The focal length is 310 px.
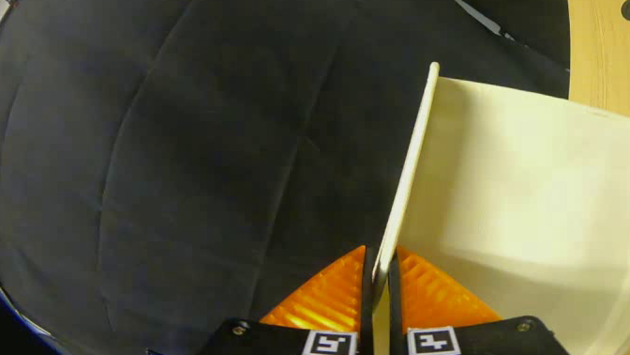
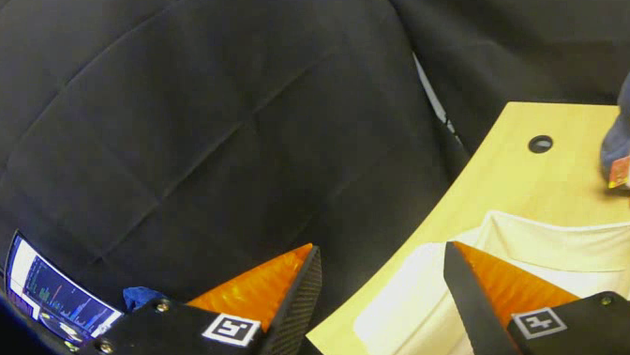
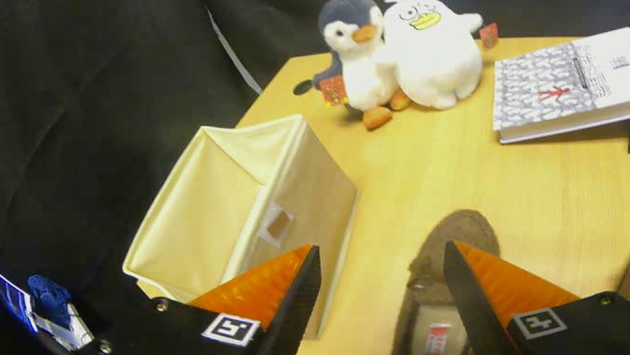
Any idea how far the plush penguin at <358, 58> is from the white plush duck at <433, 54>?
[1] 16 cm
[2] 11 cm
2
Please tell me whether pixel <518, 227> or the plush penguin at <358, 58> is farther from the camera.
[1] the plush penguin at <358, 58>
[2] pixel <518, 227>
1
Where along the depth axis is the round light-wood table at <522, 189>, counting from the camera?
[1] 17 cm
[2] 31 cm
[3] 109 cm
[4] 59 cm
2
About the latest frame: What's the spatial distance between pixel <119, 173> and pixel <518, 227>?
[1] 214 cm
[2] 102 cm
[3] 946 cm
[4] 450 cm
2
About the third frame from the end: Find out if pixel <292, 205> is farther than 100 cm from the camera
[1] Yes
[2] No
2
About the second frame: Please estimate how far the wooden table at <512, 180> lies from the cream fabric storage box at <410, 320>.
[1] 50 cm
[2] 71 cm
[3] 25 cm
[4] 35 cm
4
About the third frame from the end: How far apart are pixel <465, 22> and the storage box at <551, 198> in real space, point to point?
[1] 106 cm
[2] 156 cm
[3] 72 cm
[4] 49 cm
3
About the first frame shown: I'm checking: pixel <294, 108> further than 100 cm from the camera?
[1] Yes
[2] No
2
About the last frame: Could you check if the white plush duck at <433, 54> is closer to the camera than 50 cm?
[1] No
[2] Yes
2
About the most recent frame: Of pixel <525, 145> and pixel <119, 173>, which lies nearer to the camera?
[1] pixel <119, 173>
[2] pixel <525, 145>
2
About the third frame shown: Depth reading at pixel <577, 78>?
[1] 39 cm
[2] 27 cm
2
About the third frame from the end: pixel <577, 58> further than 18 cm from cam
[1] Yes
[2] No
1
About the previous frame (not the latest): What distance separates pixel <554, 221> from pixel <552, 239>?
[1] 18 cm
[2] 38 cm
1
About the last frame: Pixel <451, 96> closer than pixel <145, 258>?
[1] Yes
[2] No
2
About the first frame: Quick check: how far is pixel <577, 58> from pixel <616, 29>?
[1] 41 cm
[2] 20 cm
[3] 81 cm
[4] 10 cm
4
